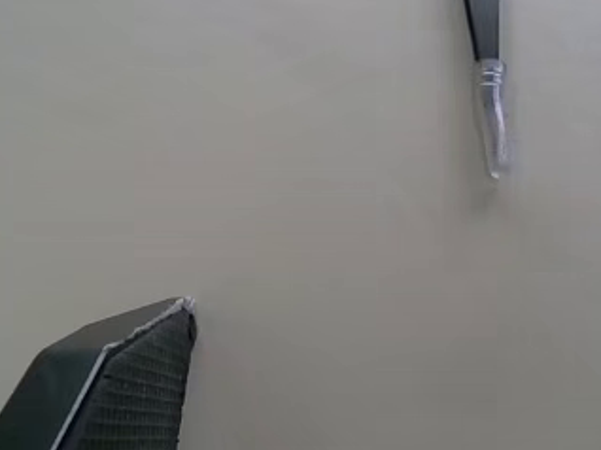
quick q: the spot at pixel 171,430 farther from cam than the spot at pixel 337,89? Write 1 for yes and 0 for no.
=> 0
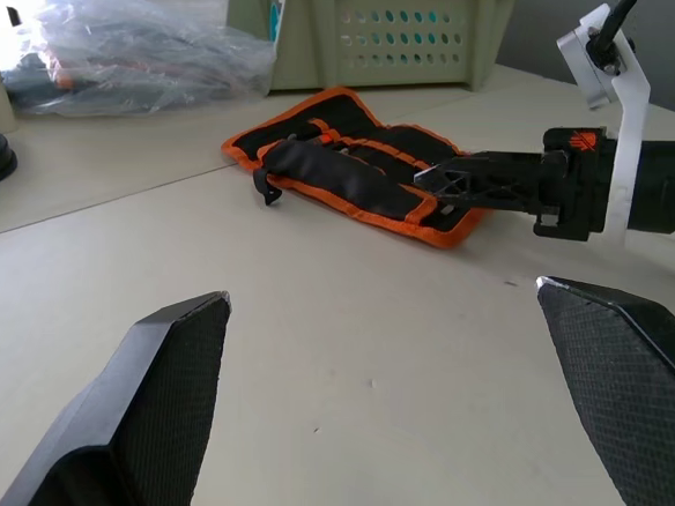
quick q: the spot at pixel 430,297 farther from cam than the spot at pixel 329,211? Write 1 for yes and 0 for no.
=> 0
